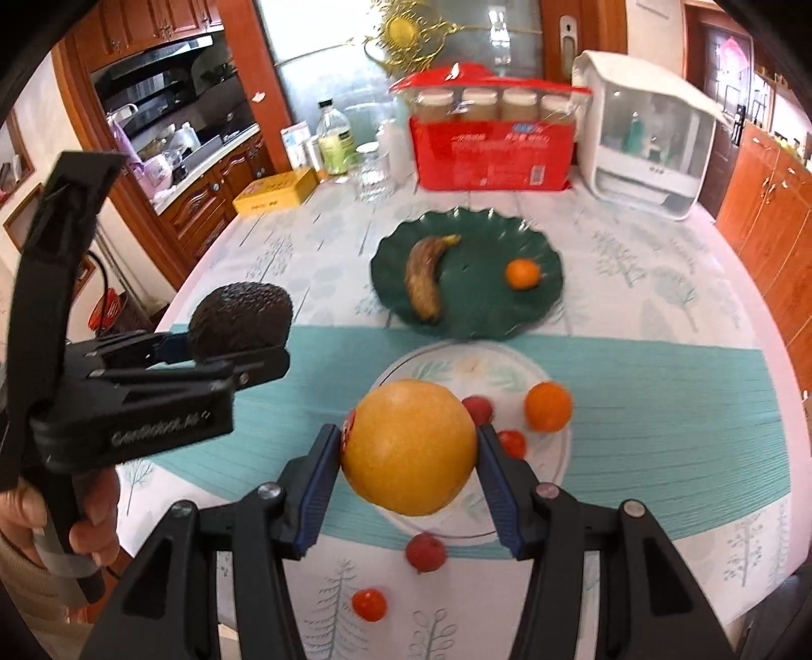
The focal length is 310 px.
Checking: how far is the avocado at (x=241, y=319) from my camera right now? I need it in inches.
around 5.8 inches
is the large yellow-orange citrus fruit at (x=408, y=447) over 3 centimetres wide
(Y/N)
Y
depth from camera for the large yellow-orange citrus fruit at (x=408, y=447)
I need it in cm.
around 10.1 centimetres
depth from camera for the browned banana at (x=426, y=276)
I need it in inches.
around 13.5 inches
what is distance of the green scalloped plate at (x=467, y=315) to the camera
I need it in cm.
around 34.2 centimetres
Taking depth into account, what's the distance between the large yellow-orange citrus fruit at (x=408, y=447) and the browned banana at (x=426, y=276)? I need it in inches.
around 10.5 inches
